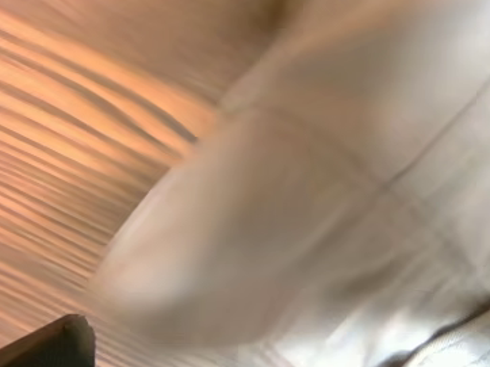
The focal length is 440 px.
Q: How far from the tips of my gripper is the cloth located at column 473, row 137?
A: Approximately 6.6 cm.
